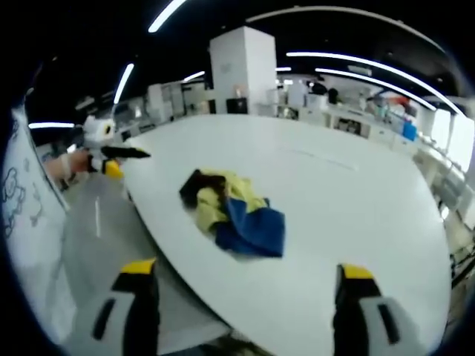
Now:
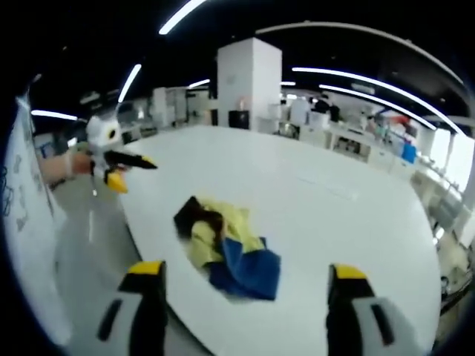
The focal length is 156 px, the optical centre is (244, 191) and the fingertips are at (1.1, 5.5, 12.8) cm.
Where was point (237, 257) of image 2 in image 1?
[242, 215]
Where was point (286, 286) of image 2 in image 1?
[291, 245]
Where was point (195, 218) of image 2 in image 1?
[200, 186]
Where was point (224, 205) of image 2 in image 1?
[227, 172]
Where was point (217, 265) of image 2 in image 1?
[222, 225]
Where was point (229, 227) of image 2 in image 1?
[233, 189]
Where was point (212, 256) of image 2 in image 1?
[217, 216]
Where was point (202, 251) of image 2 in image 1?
[208, 213]
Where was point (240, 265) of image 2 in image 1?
[245, 223]
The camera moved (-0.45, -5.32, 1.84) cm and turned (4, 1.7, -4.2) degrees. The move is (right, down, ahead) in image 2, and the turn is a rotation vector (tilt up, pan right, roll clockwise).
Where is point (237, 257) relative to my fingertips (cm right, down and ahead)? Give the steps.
Same point in image 1: (242, 215)
Lens distortion: too large to triangulate
Depth ≈ 25.4 cm
Right of the camera ≈ -1.1 cm
Down from the camera ≈ 11.4 cm
Offset = (right, down, depth) − fingertips = (-1.1, 11.4, 25.4) − (1.1, 5.5, 12.8) = (-2.2, 5.9, 12.6) cm
Would the fingertips close on that exact spot? no
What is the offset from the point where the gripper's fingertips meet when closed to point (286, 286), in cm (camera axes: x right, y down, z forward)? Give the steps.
Same point in image 1: (291, 245)
Lens distortion: too large to triangulate
Depth ≈ 23.3 cm
Right of the camera ≈ 7.4 cm
Down from the camera ≈ 16.9 cm
Offset = (right, down, depth) − fingertips = (7.4, 16.9, 23.3) − (1.1, 5.5, 12.8) = (6.3, 11.4, 10.5) cm
Would the fingertips close on that exact spot? no
